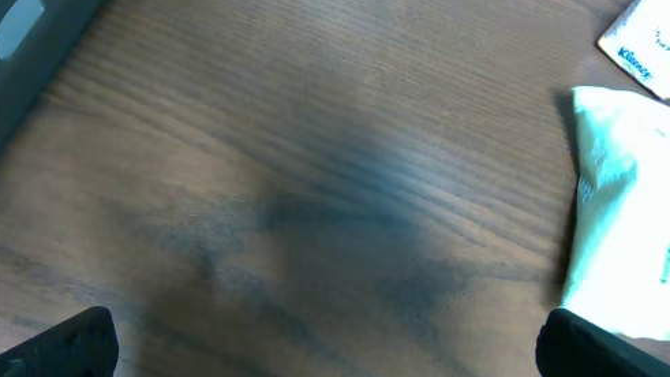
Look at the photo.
- closest to lens, the spot at 468,68 or the spot at 515,297: the spot at 515,297
- viewer distance to the spot at 187,254: 180 millimeters
- sensor-to-spot at 265,247 distance: 188 millimeters
